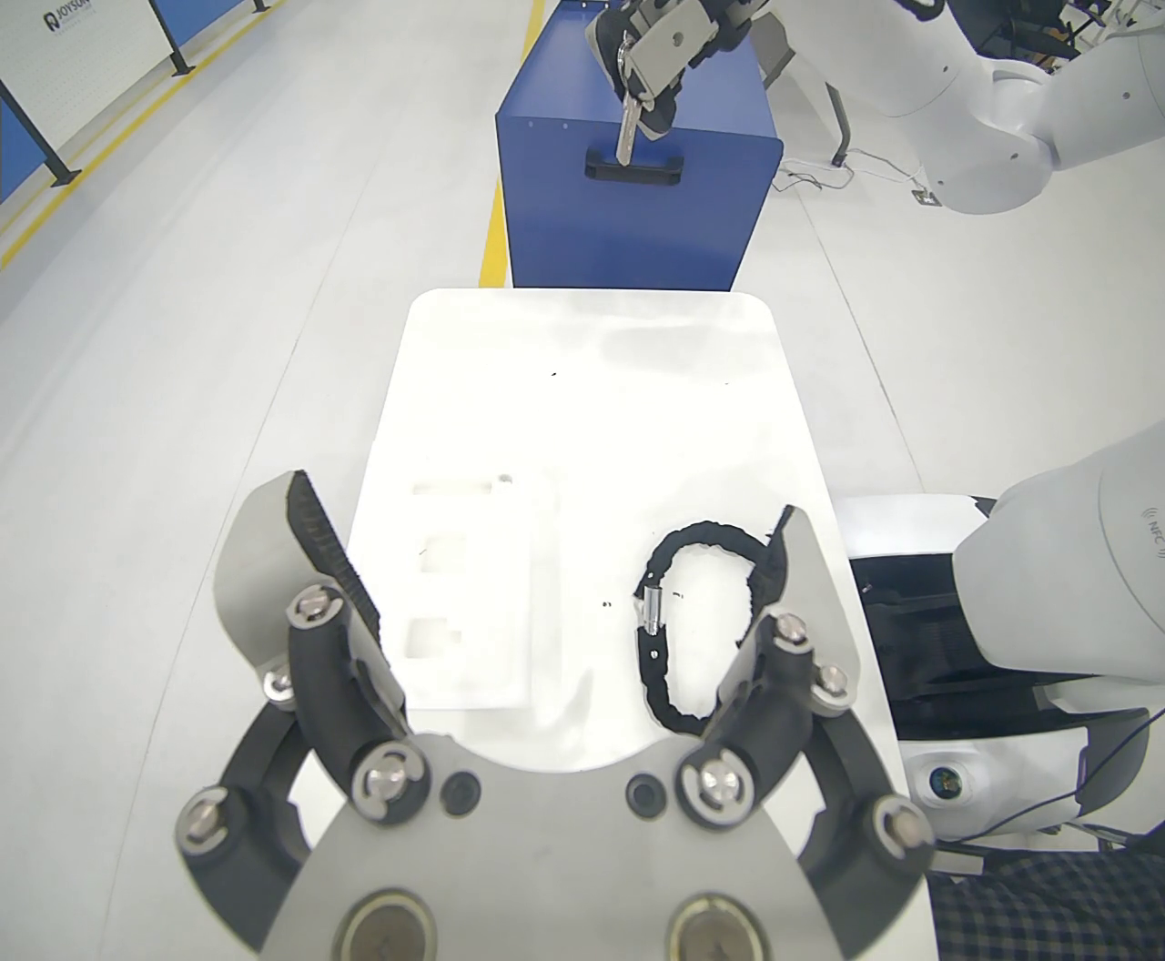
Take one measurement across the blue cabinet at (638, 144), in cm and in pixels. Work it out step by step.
Physical size ≈ 40.7 cm
Endpoints: (498, 142), (783, 148)
Size in pixels = sqrt((783 - 498)^2 + (148 - 142)^2) = 285 px
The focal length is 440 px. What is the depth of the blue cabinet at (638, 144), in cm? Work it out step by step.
Depth = focal length * physical size / size in pixels = 440 * 40.7 / 285 = 62.8 cm
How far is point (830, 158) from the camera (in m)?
2.16
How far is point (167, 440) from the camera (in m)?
1.32
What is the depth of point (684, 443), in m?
0.59
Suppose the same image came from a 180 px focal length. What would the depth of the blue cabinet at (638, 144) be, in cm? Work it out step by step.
Depth = focal length * physical size / size in pixels = 180 * 40.7 / 285 = 25.7 cm
